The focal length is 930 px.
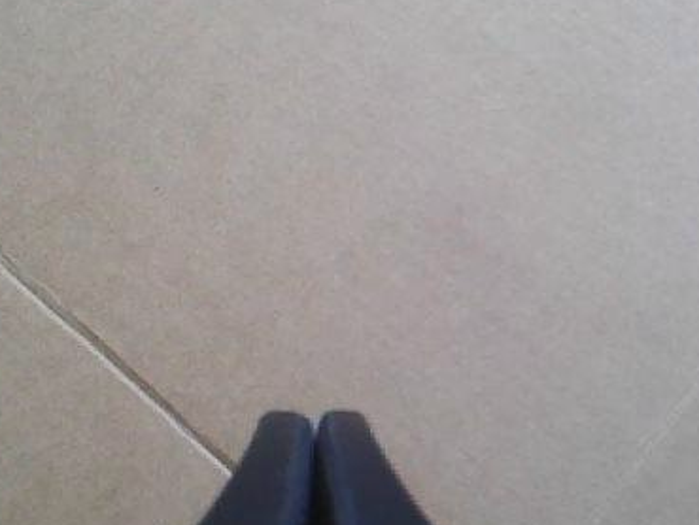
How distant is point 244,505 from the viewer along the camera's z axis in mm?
93

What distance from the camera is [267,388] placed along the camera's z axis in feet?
0.827

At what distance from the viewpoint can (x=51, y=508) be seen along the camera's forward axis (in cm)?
24.0

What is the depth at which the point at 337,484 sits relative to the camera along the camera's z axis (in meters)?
0.098

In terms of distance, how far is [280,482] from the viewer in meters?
0.098
